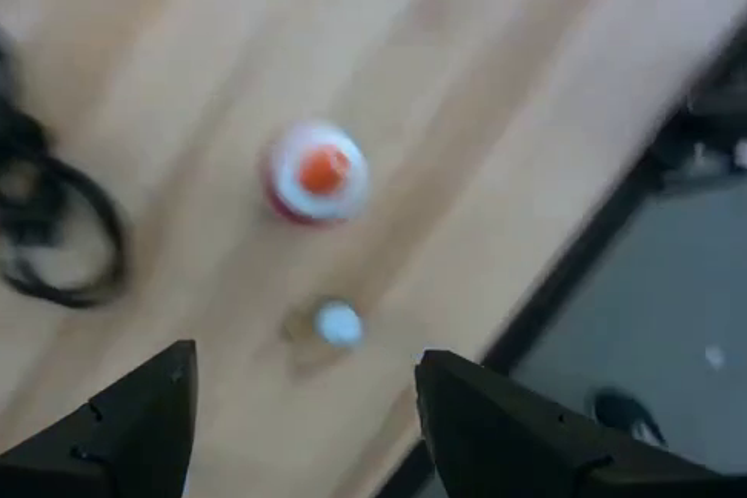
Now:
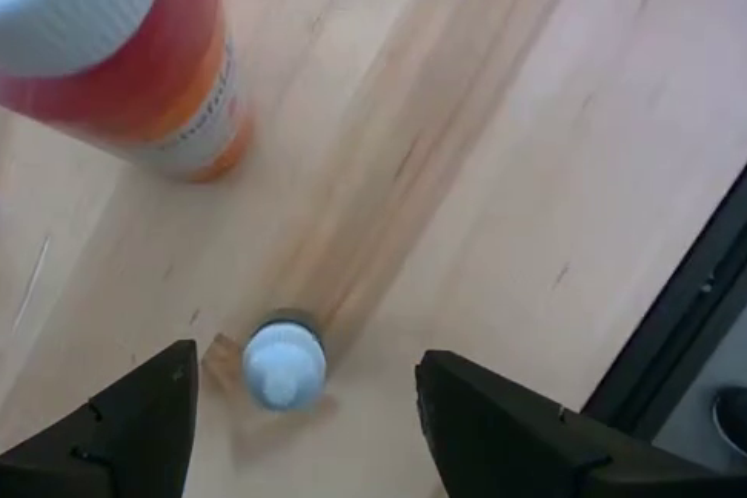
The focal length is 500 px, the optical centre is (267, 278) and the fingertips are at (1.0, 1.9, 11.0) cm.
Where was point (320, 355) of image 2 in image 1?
[358, 320]
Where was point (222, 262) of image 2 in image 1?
[301, 268]
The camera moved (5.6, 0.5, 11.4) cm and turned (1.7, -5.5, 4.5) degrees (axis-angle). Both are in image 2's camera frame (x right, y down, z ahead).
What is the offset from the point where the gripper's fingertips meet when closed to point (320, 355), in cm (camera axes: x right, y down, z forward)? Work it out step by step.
Match in image 1: (358, 320)
Lens distortion: small
Without the rotation = (358, 320) rotated by (-1.7, 5.5, -4.5) degrees = (413, 327)
Parallax in x = 413 - 320 = 93 px
Pixels from centre = 413 - 267 = 146 px
Depth = (focal length * move right - pixels from centre * move ahead) / parallax = (500 * 5.6 - 146 * 11.4) / 93 = (2800 - 1664.4) / 93 = 1135.6 / 93 = 12.2 cm
Right of the camera = (x - centre x) * depth / focal length = (320 - 267) * 12.2 / 500 = 1.3 cm
Down from the camera = (y - centre y) * depth / focal length = (355 - 278) * 12.2 / 500 = 1.9 cm
From the fingertips = (right, down, depth) - fingertips = (1.3, 1.9, 12.2) - (1.0, 1.9, 11.0) = (0.3, 0.0, 1.2) cm
Between the fingers? maybe
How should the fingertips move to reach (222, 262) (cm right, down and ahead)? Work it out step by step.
Match in image 1: (301, 268)
Lens distortion: small
Without the rotation = (301, 268) rotated by (-1.7, 5.5, -4.5) degrees = (349, 278)
Parallax in x = 349 - 222 = 127 px
Pixels from centre = 349 - 267 = 82 px
Depth = (focal length * move right - pixels from centre * move ahead) / parallax = (500 * 5.6 - 82 * 11.4) / 127 = (2800 - 934.8) / 127 = 1865.2 / 127 = 14.7 cm
Right of the camera = (x - centre x) * depth / focal length = (222 - 267) * 14.7 / 500 = -1.3 cm
Down from the camera = (y - centre y) * depth / focal length = (262 - 278) * 14.7 / 500 = -0.5 cm
From the fingertips = (right, down, depth) - fingertips = (-1.3, -0.5, 14.7) - (1.0, 1.9, 11.0) = (-2.3, -2.4, 3.7) cm
Between the fingers? no
